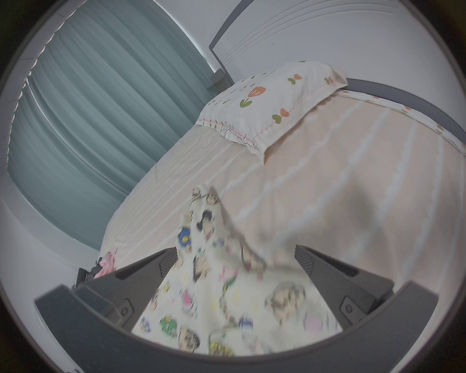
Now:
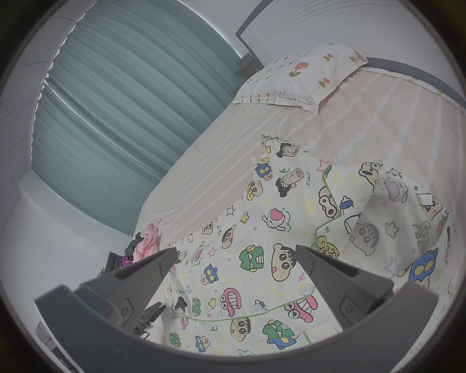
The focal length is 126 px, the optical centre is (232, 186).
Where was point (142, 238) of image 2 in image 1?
[101, 267]
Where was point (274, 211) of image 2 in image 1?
[186, 294]
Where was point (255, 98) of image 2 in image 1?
[213, 124]
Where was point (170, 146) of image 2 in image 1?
[135, 161]
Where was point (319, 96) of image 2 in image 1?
[268, 138]
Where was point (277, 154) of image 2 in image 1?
[198, 225]
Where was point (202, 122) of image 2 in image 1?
[170, 138]
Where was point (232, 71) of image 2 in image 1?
[204, 86]
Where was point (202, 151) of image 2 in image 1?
[157, 178]
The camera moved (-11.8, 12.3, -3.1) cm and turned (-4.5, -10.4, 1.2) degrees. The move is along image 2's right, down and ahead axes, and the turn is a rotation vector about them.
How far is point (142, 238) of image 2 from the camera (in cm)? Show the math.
Match in image 1: (101, 267)
Lens distortion: too large to triangulate
Depth by eye ~ 58.9 cm
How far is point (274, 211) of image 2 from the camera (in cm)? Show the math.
Match in image 1: (186, 294)
Lens distortion: too large to triangulate
Depth by eye ~ 21.8 cm
